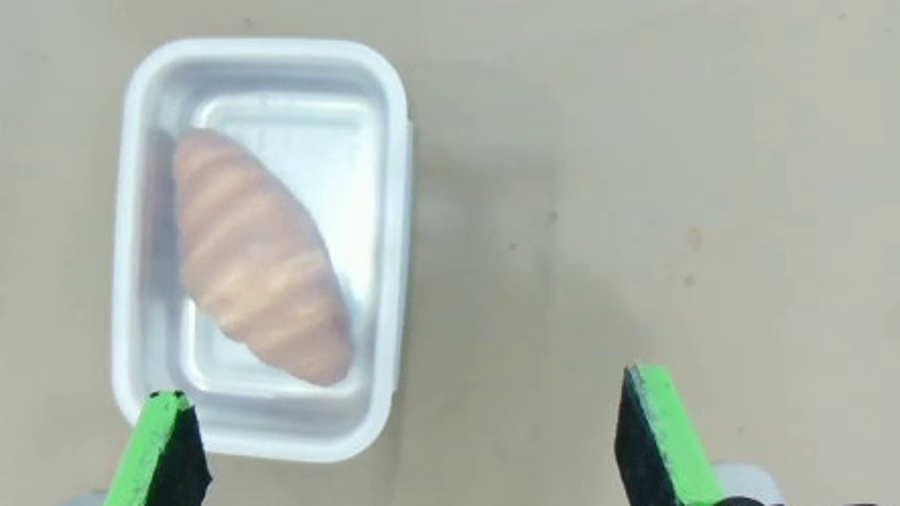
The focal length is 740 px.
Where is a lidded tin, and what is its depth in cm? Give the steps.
Position in the image: (265, 244)
Opposite edges: (250, 453), (273, 41)
Size in pixels = √((273 − 250)² + (453 − 41)²) = 413 px
Physical size ≈ 20.8 cm
Distance = focal length × physical size / size in pixels = 740 × 20.8 / 413 = 37.3 cm
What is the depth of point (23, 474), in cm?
39.8
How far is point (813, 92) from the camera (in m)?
0.374
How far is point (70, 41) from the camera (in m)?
0.393
